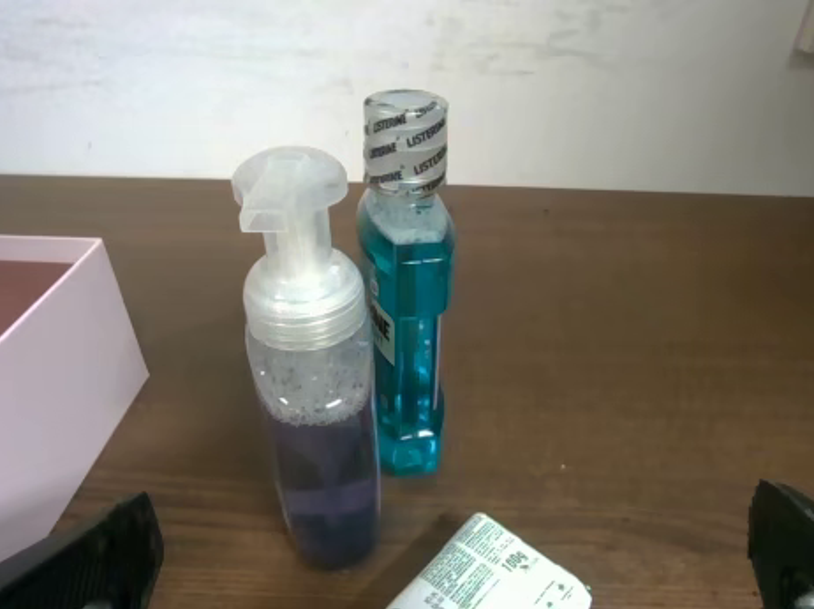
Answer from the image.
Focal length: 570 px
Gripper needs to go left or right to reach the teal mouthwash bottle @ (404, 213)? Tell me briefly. Left!
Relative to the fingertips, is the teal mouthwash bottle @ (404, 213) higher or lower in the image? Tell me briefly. In the image, the teal mouthwash bottle @ (404, 213) appears higher than the fingertips.
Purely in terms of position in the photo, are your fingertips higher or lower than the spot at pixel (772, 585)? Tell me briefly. The fingertips are higher in the photo.
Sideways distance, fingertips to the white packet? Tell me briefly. 0.021 m to the right or so.
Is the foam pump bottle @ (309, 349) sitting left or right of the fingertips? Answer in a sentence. I'm going with left.
